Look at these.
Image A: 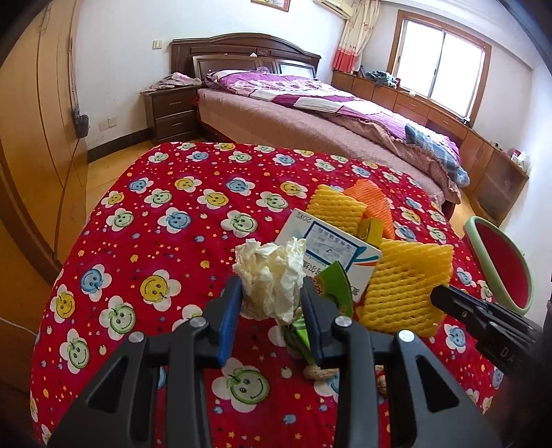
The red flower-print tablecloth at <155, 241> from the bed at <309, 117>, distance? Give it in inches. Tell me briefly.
Estimated: 41.5 inches.
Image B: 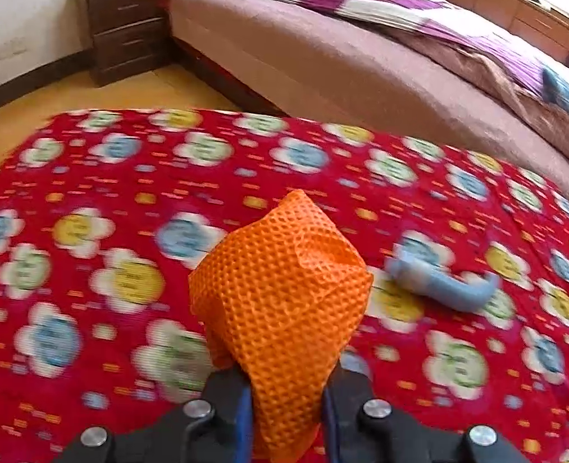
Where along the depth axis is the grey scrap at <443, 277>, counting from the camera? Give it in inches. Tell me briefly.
Roughly 7.1 inches from the viewpoint.
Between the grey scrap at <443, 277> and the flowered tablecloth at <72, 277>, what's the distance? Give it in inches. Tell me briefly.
Just about 8.3 inches.
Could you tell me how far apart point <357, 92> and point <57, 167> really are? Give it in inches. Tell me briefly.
~29.5 inches
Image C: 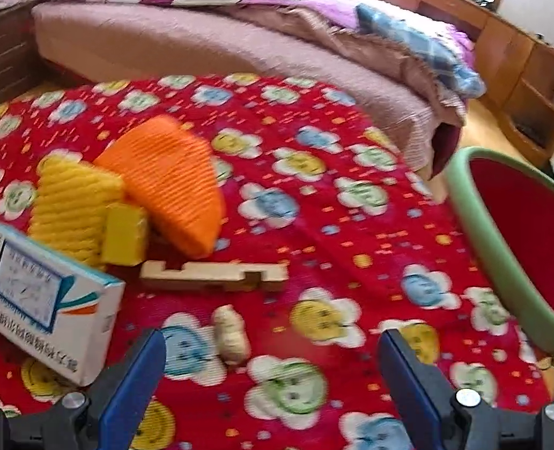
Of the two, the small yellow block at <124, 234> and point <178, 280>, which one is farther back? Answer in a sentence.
I'd go with point <178, 280>.
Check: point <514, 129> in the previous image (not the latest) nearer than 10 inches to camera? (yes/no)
no
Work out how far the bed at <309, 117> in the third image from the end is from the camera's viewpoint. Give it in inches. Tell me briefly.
Roughly 39.5 inches from the viewpoint.
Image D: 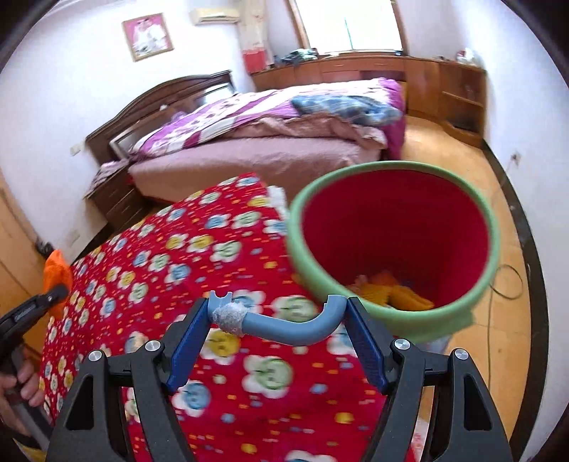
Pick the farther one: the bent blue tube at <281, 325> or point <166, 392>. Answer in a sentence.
My answer is the bent blue tube at <281, 325>.
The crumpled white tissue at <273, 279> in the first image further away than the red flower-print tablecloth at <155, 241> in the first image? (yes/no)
no
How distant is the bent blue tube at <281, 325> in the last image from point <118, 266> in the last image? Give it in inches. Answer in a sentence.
That's roughly 14.4 inches.
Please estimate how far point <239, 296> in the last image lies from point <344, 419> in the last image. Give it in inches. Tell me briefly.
Best guess: 5.8 inches.
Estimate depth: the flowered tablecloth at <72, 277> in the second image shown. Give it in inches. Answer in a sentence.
I'd say 6.7 inches.
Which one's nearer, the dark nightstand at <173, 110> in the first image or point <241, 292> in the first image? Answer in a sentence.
Pretty sure it's point <241, 292> in the first image.
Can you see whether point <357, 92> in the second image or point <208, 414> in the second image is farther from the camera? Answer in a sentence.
Point <357, 92> in the second image is further away.
